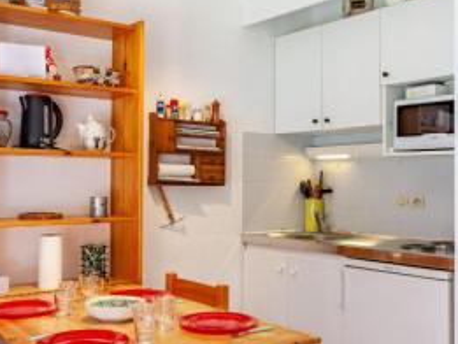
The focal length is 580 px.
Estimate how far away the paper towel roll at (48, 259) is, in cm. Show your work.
Edges: (50, 234), (50, 290)
Physical size: about 25.8 cm
Apparent size = 290 - 234 = 56 px
Distance from the camera = focal length * physical size / apparent size = 580 * 25.8 / 56 = 267.2 cm
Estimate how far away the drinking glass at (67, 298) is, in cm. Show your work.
Edges: (65, 280), (65, 316)
Physical size: about 13.4 cm
Apparent size = 316 - 280 = 36 px
Distance from the camera = focal length * physical size / apparent size = 580 * 13.4 / 36 = 215.9 cm
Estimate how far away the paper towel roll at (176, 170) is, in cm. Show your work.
Edges: (158, 170), (195, 171)
Physical size: about 20.9 cm
Apparent size = sqrt((195 - 158)^2 + (171 - 170)^2) = 37 px
Distance from the camera = focal length * physical size / apparent size = 580 * 20.9 / 37 = 327.6 cm
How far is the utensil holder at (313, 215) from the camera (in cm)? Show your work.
Edges: (313, 197), (313, 233)
Physical size: about 23.7 cm
Apparent size = 233 - 197 = 36 px
Distance from the camera = focal length * physical size / apparent size = 580 * 23.7 / 36 = 381.8 cm
